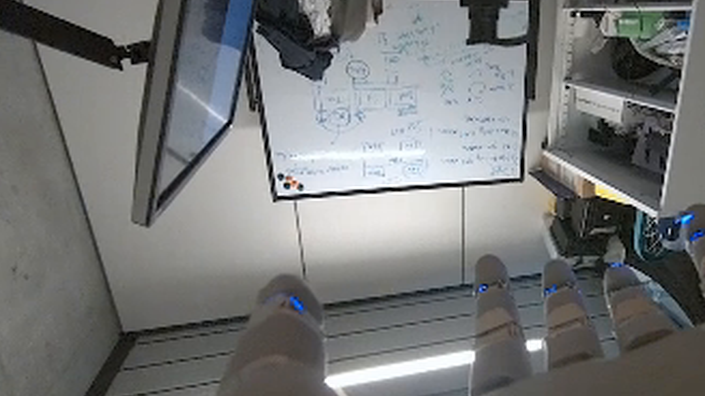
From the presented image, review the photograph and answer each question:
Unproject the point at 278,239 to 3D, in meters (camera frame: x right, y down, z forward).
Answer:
(-0.347, 0.208, 2.620)

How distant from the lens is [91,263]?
100.07 inches

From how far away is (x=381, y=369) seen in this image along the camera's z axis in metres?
1.92

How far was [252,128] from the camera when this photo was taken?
96.98 inches

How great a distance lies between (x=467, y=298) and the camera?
260.2cm

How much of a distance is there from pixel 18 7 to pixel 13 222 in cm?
133.1

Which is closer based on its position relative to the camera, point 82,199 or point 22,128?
point 22,128

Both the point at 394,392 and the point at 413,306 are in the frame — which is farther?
the point at 413,306

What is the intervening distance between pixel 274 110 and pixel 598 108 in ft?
4.71

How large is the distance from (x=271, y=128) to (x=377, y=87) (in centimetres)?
46.9

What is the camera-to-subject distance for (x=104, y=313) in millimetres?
2611

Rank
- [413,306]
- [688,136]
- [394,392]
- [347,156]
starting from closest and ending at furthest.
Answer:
[688,136]
[394,392]
[347,156]
[413,306]

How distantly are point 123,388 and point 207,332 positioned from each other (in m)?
0.42

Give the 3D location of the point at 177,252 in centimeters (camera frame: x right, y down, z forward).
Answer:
(-81.0, 26.3, 262.5)

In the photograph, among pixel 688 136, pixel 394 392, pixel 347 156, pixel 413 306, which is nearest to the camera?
pixel 688 136

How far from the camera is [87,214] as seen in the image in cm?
254.9

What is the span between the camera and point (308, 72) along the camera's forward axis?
1782 mm

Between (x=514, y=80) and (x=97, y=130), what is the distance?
1837mm

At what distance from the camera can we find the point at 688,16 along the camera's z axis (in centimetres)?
137.4

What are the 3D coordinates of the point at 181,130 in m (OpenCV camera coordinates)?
(-0.249, -0.091, 0.847)

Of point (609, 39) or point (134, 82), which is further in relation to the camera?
point (134, 82)

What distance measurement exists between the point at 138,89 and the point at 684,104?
2.20 m

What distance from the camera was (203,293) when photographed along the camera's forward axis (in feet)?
8.82
